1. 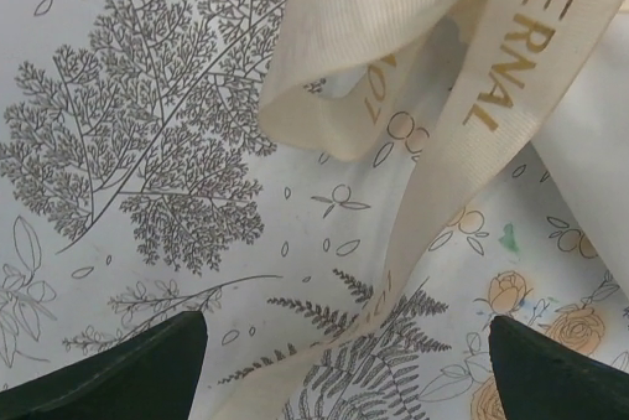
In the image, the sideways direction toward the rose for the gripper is right.
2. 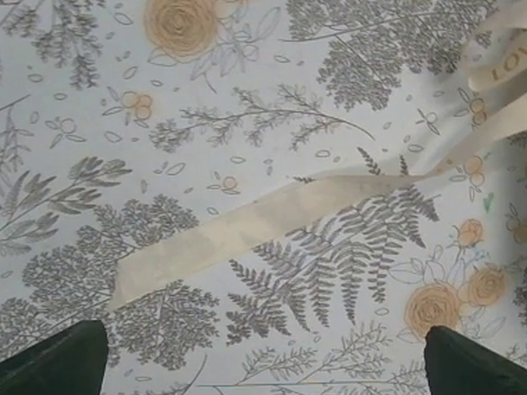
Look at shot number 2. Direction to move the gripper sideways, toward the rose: left.
